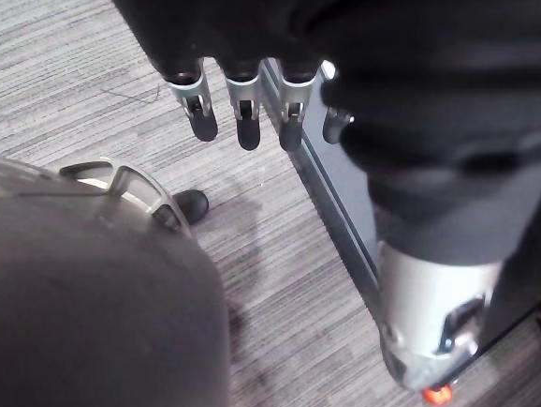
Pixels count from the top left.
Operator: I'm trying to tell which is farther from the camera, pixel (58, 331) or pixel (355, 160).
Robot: pixel (58, 331)
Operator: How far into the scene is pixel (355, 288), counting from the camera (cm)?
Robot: Close to 57.3 cm.
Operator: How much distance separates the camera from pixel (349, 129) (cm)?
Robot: About 7.3 cm.
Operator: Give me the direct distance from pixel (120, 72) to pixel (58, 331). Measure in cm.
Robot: approx 59.0 cm
